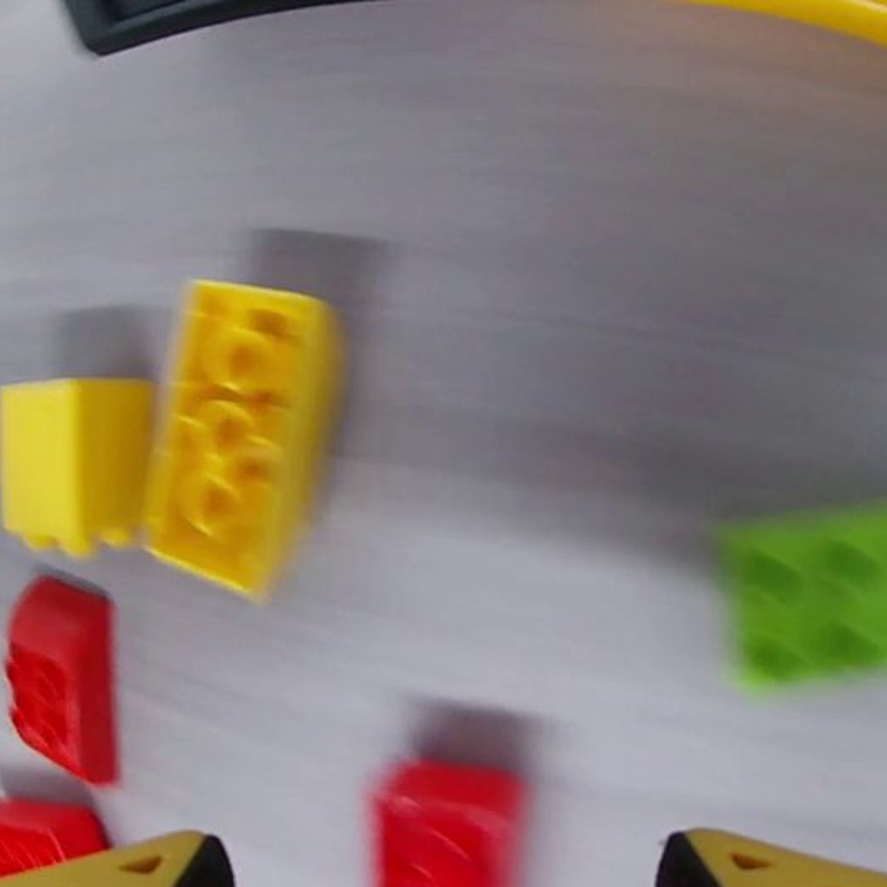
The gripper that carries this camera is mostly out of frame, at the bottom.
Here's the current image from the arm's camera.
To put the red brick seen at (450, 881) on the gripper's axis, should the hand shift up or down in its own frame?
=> down
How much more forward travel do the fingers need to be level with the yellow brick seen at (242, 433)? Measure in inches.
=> 3.2 in
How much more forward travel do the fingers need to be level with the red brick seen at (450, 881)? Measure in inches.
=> 1.3 in
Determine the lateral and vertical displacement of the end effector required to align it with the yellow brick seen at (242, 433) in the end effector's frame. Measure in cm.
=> 4.8 cm left, 3.4 cm up
